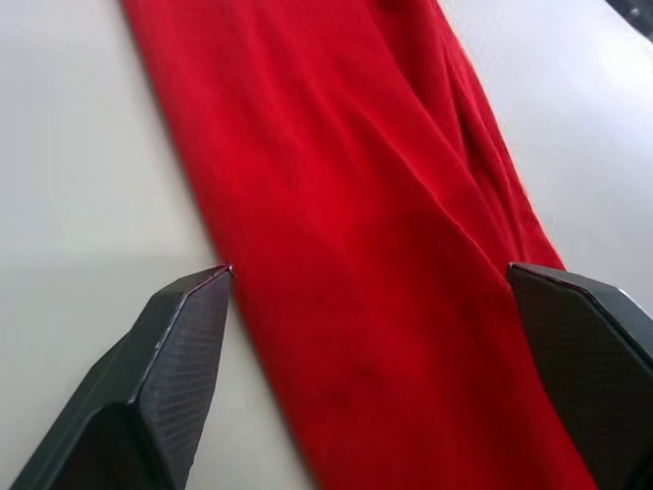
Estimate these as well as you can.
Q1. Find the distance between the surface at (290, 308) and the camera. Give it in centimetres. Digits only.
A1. 10

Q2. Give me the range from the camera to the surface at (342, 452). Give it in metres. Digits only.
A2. 0.09

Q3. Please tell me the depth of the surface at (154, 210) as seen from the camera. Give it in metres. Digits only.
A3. 0.12

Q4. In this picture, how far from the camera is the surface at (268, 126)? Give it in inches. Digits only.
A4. 5

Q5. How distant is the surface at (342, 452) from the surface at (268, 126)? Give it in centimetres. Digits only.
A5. 10

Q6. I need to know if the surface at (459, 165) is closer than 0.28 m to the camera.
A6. Yes.

